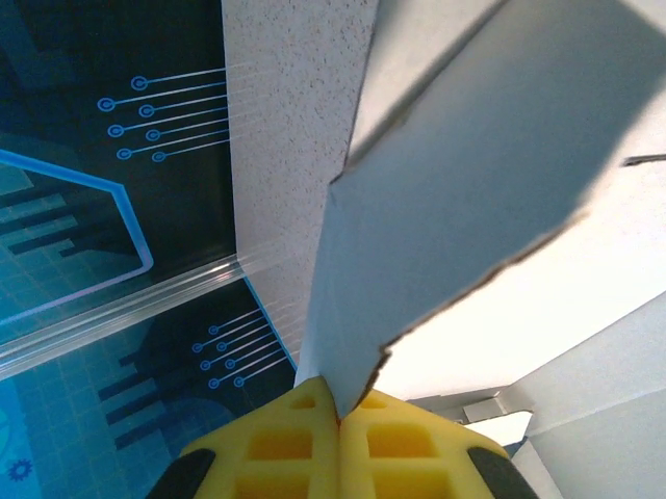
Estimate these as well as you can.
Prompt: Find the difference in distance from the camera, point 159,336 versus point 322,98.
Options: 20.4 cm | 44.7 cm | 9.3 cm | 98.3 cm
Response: 44.7 cm

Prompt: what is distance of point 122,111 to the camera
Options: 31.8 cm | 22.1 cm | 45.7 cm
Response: 45.7 cm

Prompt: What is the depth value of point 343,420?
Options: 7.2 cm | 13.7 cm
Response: 7.2 cm

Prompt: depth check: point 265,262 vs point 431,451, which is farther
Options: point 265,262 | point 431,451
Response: point 265,262

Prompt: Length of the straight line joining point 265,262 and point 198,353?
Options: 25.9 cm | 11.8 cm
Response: 25.9 cm

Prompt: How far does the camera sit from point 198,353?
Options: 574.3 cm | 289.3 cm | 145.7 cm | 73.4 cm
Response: 73.4 cm

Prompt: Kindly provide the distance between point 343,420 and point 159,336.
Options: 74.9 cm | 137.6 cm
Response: 74.9 cm

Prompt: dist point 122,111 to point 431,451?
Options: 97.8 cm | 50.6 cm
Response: 50.6 cm

